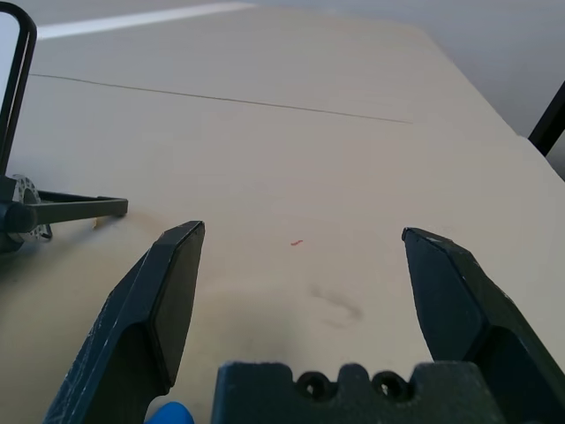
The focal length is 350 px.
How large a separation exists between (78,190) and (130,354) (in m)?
0.215

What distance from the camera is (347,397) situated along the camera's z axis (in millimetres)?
60

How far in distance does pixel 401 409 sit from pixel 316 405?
1.4 centimetres

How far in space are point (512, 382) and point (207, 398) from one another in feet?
0.417

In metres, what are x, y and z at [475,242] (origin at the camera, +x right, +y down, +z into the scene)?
(0.138, 0.021, 0.240)

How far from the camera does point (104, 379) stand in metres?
0.063

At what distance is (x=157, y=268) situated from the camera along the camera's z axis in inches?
3.46

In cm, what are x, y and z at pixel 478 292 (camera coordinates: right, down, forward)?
(5.0, 2.0, 8.6)

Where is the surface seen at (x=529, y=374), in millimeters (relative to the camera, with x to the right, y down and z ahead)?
(51, 33, 70)

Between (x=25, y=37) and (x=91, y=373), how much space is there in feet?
0.564

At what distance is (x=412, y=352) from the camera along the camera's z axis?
0.176 m

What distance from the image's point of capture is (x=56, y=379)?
0.157 metres

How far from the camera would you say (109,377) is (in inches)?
2.54

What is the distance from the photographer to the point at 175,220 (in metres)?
0.232

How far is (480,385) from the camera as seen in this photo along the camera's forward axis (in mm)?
63

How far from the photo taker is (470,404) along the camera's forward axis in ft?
0.198
